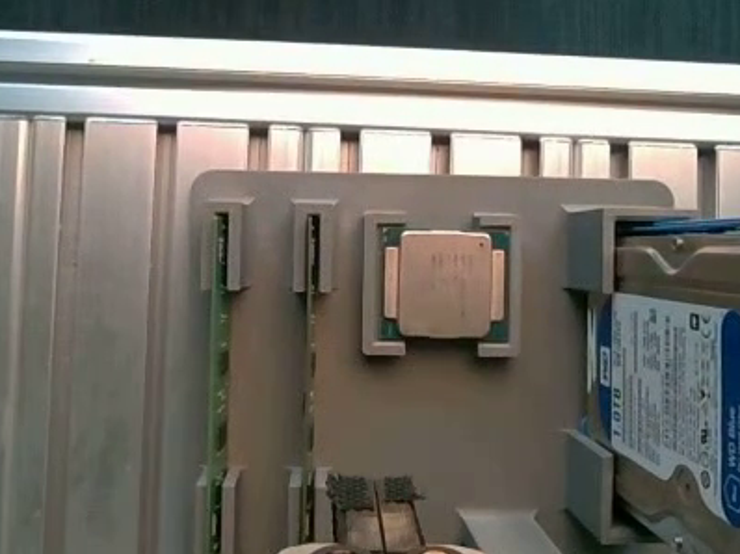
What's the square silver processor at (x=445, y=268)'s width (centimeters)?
Just about 3.8 cm.
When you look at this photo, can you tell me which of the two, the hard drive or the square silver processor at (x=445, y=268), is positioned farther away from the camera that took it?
The square silver processor sits farther back.
